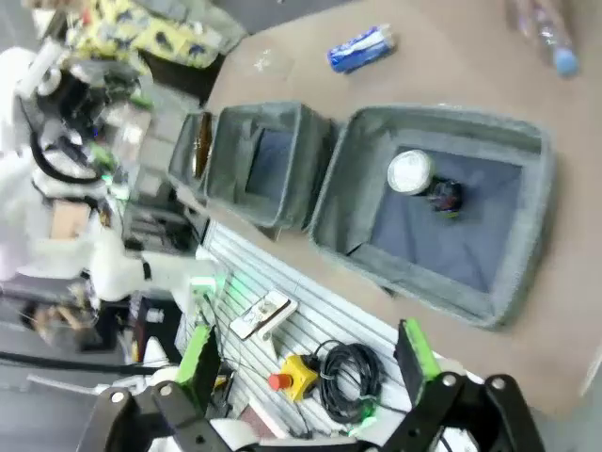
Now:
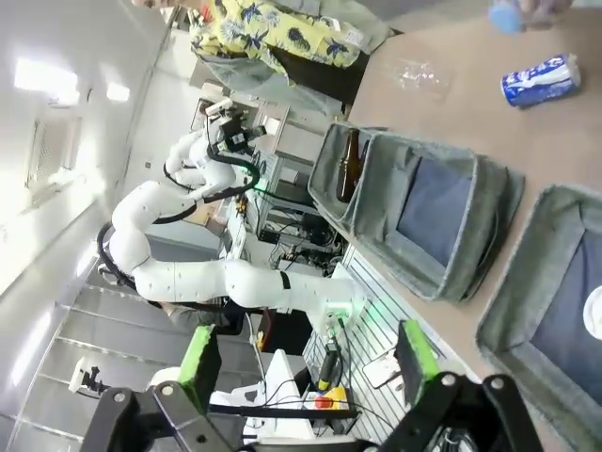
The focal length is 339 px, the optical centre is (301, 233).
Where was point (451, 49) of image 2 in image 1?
[294, 40]
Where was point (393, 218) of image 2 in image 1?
[242, 182]
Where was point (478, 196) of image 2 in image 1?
[303, 132]
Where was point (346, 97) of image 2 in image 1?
[203, 95]
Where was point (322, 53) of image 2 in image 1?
[183, 55]
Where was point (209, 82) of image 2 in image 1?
hidden
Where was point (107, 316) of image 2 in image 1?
out of view
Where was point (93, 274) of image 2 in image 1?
out of view
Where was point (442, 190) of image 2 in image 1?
[281, 149]
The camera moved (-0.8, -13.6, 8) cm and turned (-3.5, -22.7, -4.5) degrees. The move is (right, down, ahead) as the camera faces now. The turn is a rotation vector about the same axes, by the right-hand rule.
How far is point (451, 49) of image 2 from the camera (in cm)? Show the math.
Match in image 1: (294, 40)
Lens distortion: too large to triangulate
Depth by eye ~ 60.6 cm
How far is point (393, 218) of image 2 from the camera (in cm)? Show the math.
Match in image 1: (242, 182)
Lens distortion: small
Corrected for the turn = (242, 182) rotated by (3.5, 22.7, 4.5) degrees = (383, 160)
Parallax in y = 160 - 218 = -58 px
Pixels from centre = 160 - 233 = -73 px
Depth = (focal length * move down - pixels from centre * move ahead) / parallax = (339 * (-13.6) - (-73) * 8) / (-58) = (-4610.4 - (-584)) / (-58) = -4026.4 / (-58) = 69.4 cm
